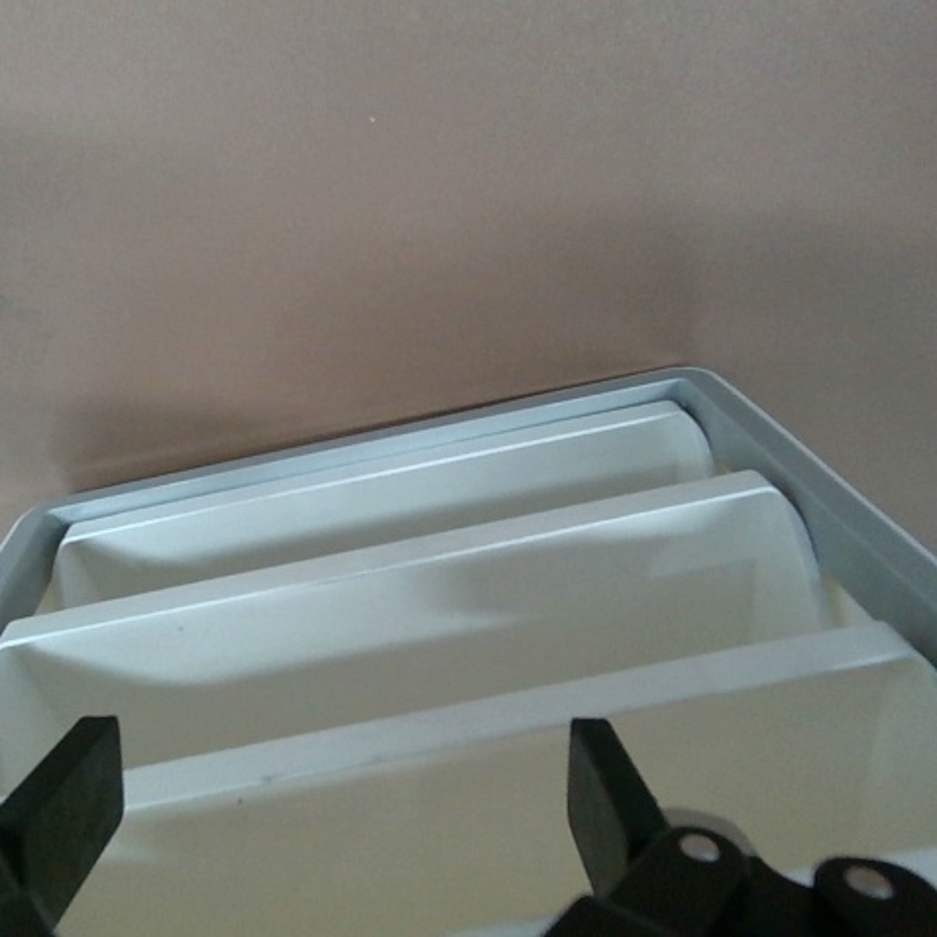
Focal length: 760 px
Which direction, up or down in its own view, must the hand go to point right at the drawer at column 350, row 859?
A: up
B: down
B
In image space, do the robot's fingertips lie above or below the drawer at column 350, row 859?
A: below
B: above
B
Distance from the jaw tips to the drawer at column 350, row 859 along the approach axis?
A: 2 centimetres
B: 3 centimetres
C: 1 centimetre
B
